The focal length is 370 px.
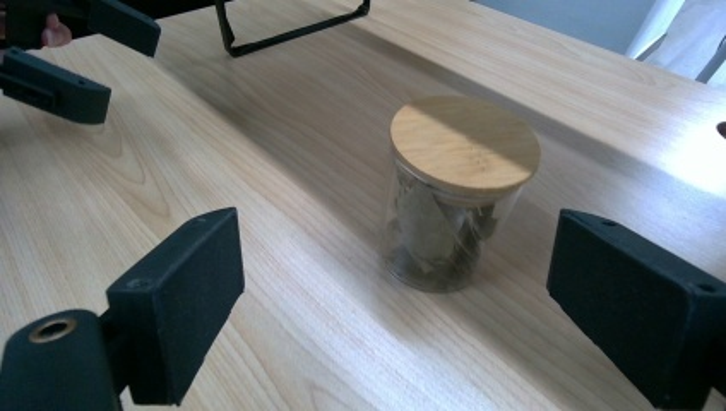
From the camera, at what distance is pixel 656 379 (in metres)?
0.068

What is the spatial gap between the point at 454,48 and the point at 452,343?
13.56 inches

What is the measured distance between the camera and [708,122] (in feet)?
1.127

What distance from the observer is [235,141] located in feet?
0.955

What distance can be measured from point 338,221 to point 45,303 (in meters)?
0.163

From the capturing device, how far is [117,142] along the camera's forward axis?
0.283m

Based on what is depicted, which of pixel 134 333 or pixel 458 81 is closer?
pixel 134 333

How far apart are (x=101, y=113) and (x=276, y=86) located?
7.17 inches

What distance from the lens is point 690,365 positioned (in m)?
0.064

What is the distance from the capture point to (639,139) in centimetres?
32.0

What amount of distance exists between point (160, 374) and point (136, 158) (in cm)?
25.4

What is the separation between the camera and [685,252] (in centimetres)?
23.9

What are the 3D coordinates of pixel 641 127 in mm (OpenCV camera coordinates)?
(251, -70, 332)

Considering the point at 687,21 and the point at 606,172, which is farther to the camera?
the point at 687,21

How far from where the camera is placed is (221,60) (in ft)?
1.238

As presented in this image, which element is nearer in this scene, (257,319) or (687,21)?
(257,319)

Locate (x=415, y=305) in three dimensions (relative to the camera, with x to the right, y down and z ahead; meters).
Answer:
(0.029, 0.055, 0.204)

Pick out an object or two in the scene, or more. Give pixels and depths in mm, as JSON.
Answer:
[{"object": "leaf jar", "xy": [459, 197], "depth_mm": 153}, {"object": "wooden lid", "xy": [464, 146], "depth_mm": 163}]
